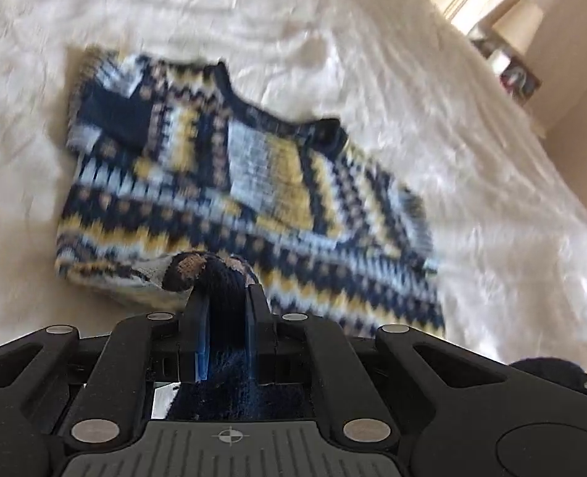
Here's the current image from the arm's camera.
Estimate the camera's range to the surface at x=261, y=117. around 51.8 cm
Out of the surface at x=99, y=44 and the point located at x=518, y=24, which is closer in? the surface at x=99, y=44
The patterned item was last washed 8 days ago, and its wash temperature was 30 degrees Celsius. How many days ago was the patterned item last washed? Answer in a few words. 8 days ago
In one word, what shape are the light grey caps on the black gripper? Round
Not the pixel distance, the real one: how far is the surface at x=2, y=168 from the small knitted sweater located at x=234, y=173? around 20.5 cm
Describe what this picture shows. A black gripper is pinching part of a patterned dark blue, yellow and pale garment that lies on a cream-coloured cover.
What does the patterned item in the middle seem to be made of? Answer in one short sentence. It seems to be made of soft knitted fabric.
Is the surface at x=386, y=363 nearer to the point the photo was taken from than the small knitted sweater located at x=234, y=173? yes
